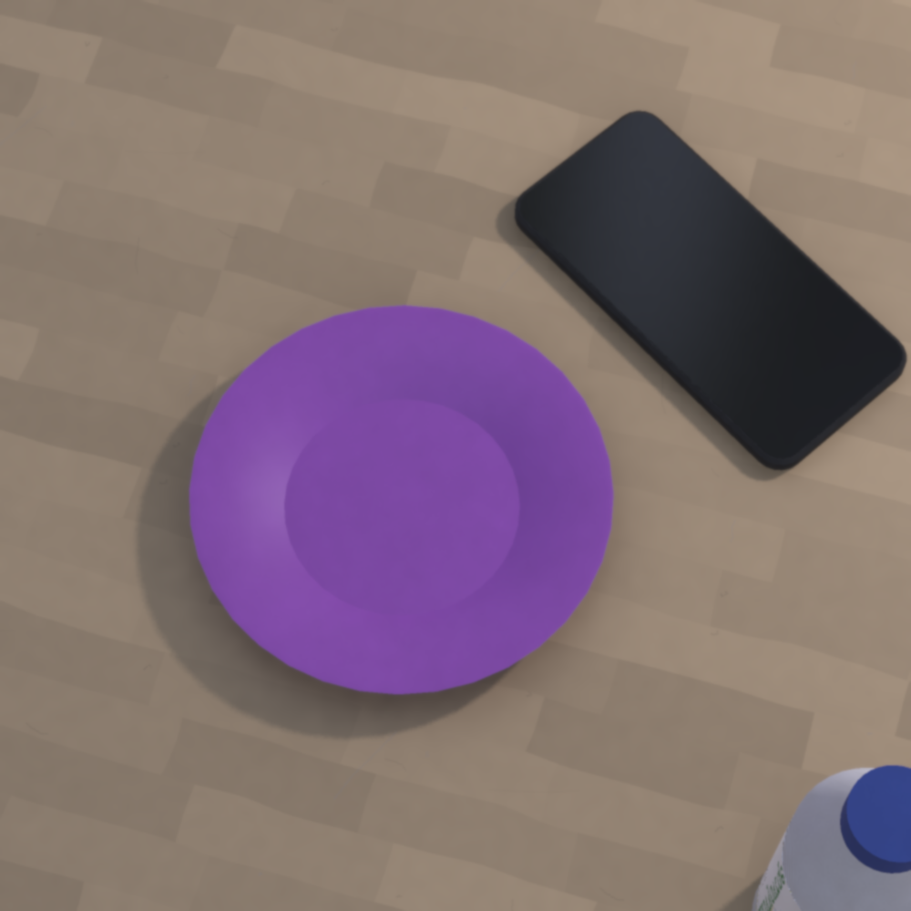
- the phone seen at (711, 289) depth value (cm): 92.2
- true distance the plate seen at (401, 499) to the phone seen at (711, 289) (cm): 15.0
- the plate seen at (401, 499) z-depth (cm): 88.8
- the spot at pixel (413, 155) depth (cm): 95.6
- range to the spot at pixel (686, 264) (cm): 92.6
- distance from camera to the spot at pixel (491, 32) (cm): 98.2
